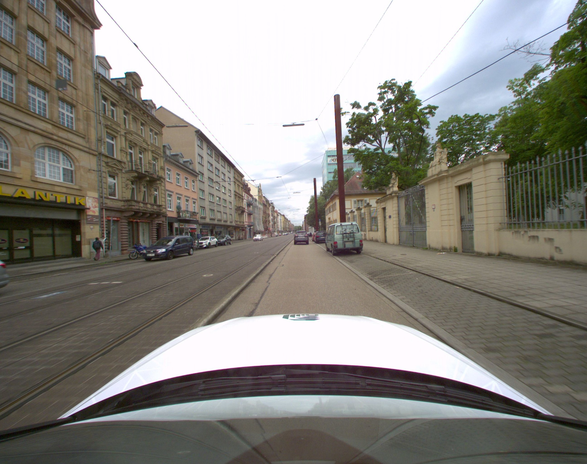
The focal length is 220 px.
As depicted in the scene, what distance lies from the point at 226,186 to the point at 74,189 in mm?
34717

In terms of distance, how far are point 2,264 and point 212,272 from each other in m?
5.80

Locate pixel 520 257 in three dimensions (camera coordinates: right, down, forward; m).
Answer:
(7.71, 0.91, 7.61)

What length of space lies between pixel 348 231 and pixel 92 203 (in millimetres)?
19831

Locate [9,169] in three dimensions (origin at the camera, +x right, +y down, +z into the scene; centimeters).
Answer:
(-1674, -349, 1277)

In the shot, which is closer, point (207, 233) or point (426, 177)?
point (426, 177)

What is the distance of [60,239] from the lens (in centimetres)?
1602

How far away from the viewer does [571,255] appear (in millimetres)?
6165

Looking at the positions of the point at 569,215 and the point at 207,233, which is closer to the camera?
the point at 569,215

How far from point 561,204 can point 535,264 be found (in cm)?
184

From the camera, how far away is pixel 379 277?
23.7 ft

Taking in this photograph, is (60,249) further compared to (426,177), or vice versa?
(60,249)

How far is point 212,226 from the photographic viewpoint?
135 ft

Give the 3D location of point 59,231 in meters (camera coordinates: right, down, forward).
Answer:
(-18.69, 0.08, 17.27)

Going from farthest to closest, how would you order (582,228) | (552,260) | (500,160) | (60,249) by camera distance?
(60,249) → (500,160) → (552,260) → (582,228)

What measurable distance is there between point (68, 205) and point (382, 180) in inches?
986

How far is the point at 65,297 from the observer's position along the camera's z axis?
17.8 feet

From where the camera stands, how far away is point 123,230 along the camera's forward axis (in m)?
20.1

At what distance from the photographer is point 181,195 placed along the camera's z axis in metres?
30.8

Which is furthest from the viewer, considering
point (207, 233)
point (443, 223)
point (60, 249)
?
point (207, 233)

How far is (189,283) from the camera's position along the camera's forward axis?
6.43 meters

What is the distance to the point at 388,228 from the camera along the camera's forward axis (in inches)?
759

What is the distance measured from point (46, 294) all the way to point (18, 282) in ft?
5.92
